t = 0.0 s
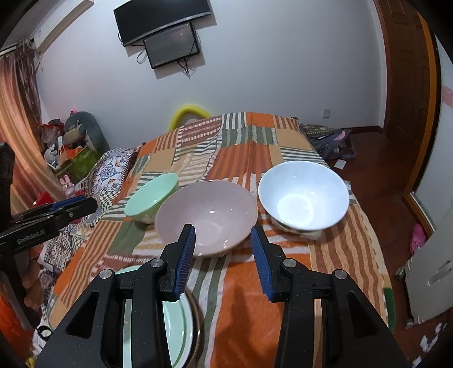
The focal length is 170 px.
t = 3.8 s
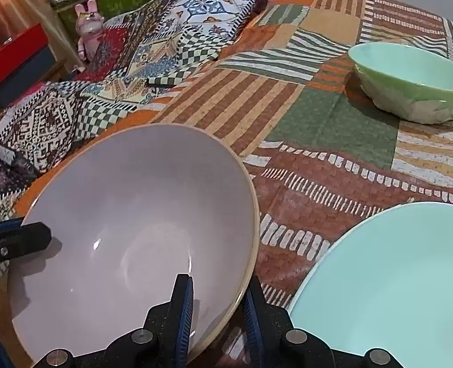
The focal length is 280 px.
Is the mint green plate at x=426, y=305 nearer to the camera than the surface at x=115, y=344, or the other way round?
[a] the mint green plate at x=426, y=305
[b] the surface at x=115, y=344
b
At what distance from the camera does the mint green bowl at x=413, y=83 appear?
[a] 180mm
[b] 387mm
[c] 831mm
a
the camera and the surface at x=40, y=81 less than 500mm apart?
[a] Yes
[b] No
b
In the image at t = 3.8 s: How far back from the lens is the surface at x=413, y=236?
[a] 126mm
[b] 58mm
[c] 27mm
a
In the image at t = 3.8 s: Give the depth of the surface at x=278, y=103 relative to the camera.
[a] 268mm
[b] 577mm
a
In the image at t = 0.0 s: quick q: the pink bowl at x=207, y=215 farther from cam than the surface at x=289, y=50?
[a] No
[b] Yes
a
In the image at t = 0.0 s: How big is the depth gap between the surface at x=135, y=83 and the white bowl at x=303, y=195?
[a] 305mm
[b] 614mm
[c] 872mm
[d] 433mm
c
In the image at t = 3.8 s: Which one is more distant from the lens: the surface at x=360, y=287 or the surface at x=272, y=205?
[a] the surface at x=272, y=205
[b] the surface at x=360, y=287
a
